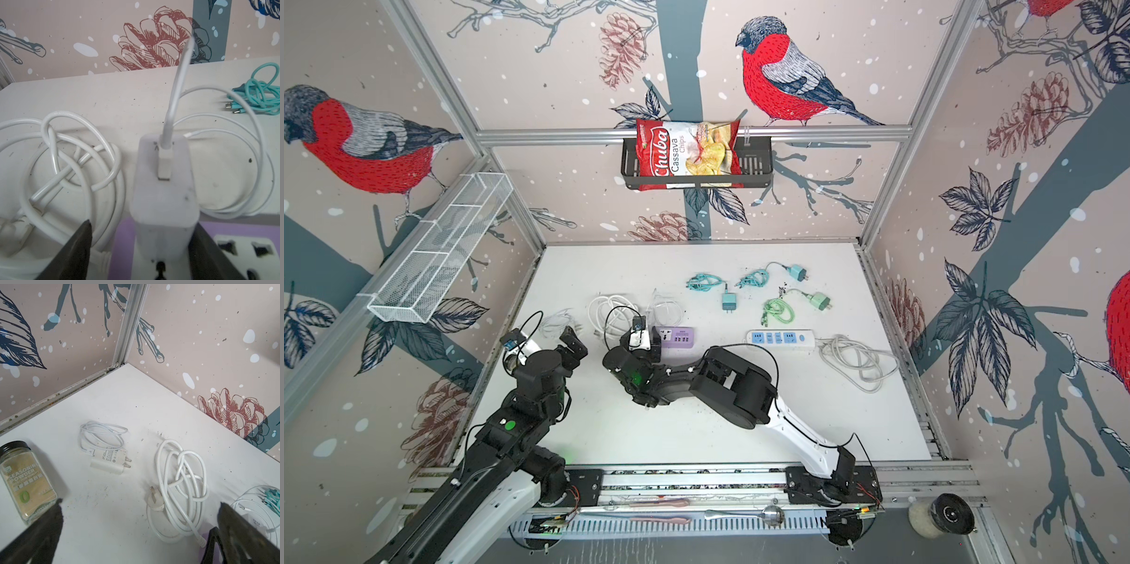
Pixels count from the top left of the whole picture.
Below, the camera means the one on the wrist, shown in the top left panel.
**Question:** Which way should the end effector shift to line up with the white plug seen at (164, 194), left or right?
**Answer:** Right, as far as I can tell.

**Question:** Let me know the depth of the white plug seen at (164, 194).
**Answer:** About 2.7 inches from the camera.

